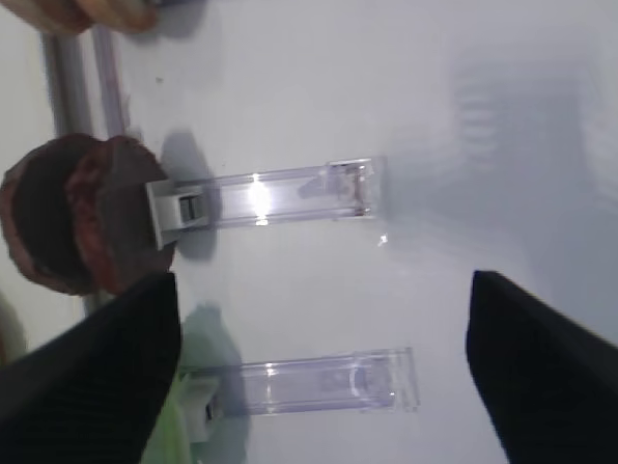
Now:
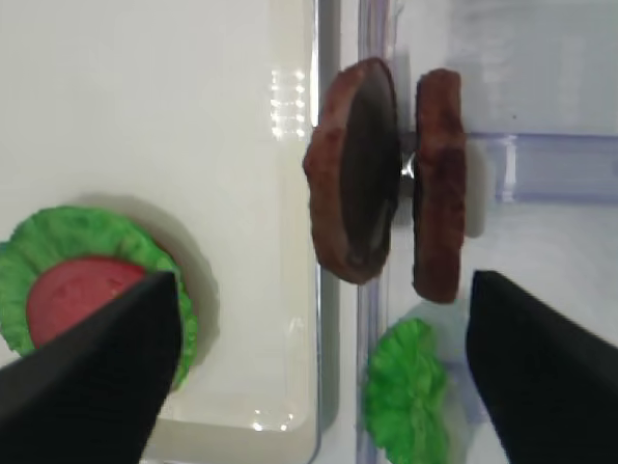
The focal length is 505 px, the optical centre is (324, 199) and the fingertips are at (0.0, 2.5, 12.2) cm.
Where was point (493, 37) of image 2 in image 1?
[195, 112]
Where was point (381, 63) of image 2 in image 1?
[85, 138]
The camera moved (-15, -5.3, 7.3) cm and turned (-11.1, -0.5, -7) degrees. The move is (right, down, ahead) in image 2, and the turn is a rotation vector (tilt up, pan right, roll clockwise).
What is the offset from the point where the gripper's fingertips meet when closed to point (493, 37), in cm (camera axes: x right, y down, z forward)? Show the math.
Match in image 1: (195, 112)
Lens distortion: small
Without the rotation = (195, 112) rotated by (11.1, 0.5, 7) degrees = (211, -9)
Shift in x = 211 − 493 = -282 px
Pixels from centre = 211 − 324 = -113 px
Depth = (focal length × move right − pixels from centre × move ahead) ÷ shift = (505 × (-15) − (-113) × 7.3) ÷ (-282) = (-7575 − (-824.9)) ÷ (-282) = -6750.1 ÷ (-282) = 23.9 cm
Right of the camera ≈ 7.9 cm
Down from the camera ≈ -7.6 cm
Offset = (right, down, depth) − fingertips = (7.9, -7.6, 23.9) − (0.0, 2.5, 12.2) = (7.9, -10.1, 11.7) cm
Between the fingers? no
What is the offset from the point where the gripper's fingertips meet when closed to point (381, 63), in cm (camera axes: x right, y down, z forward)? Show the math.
Match in image 1: (85, 138)
Lens distortion: small
Without the rotation = (85, 138) rotated by (11.1, 0.5, 7) degrees = (94, 5)
Shift in x = 94 − 381 = -287 px
Pixels from centre = 94 − 324 = -230 px
Depth = (focal length × move right − pixels from centre × move ahead) ÷ shift = (505 × (-15) − (-230) × 7.3) ÷ (-287) = (-7575 − (-1679)) ÷ (-287) = -5896 ÷ (-287) = 20.5 cm
Right of the camera = (x − centre x) × depth ÷ focal length = (381 − 324) × 20.5 ÷ 505 = 2.3 cm
Down from the camera = (y − centre y) × depth ÷ focal length = (63 − 199) × 20.5 ÷ 505 = -5.5 cm
Offset = (right, down, depth) − fingertips = (2.3, -5.5, 20.5) − (0.0, 2.5, 12.2) = (2.3, -8.0, 8.3) cm
Between the fingers? no
